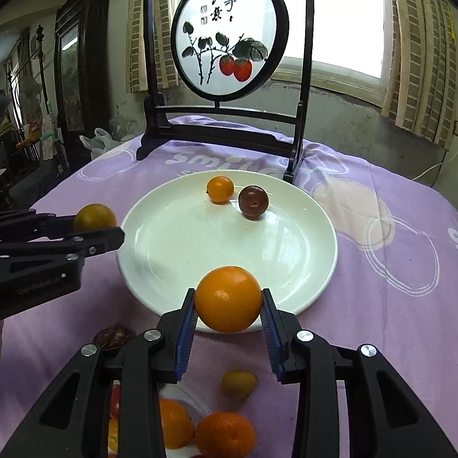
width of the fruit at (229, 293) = 3.4 centimeters
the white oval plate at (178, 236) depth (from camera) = 26.9 centimeters
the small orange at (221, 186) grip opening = 3.8 centimeters
